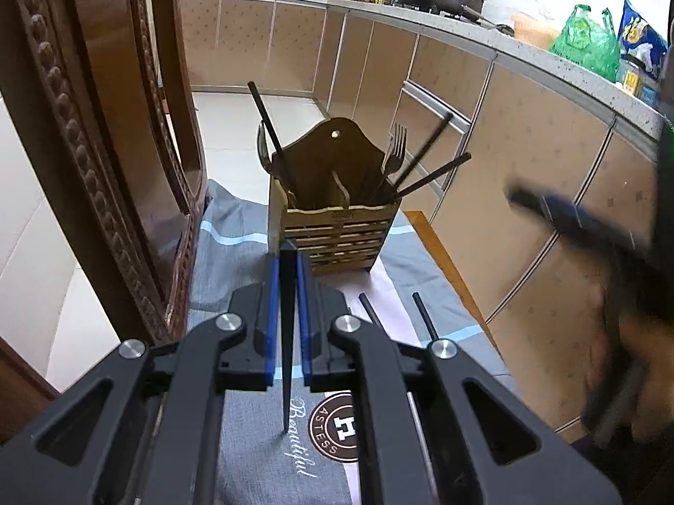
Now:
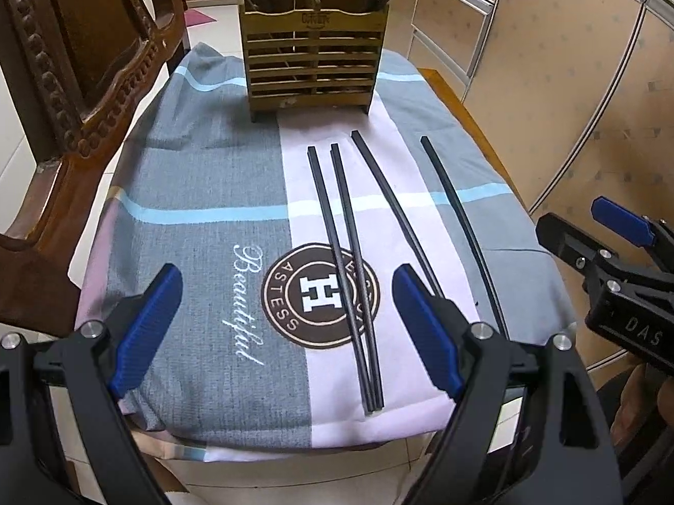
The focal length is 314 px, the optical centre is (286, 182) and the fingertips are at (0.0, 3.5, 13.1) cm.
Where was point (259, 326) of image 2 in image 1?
[310, 453]
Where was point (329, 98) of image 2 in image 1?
[342, 265]
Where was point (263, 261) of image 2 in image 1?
[306, 409]
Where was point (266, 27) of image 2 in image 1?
[302, 221]
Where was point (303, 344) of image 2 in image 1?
[341, 461]
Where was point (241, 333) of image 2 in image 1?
[299, 460]
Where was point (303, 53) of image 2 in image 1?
[327, 237]
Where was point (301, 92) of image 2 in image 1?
[320, 263]
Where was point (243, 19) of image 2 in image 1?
[284, 216]
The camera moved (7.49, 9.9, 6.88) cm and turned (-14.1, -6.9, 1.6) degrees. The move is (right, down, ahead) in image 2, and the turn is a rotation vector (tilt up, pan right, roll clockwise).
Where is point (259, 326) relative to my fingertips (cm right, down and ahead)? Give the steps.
In image 1: (310, 453)
Lens distortion: too large to triangulate
Estimated depth ≈ 19.1 cm
Right of the camera ≈ -1.8 cm
Down from the camera ≈ 9.5 cm
Offset = (right, down, depth) − fingertips = (-1.8, 9.5, 19.1) − (0.0, 3.5, 13.1) = (-1.8, 6.0, 6.0) cm
Is that point where the fingertips would close? no
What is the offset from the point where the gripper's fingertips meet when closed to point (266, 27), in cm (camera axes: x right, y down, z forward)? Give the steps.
In image 1: (302, 221)
Lens distortion: too large to triangulate
Estimated depth ≈ 25.7 cm
Right of the camera ≈ -1.8 cm
Down from the camera ≈ -14.0 cm
Offset = (right, down, depth) − fingertips = (-1.8, -14.0, 25.7) − (0.0, 3.5, 13.1) = (-1.8, -17.5, 12.6) cm
Is that point where the fingertips would close? no
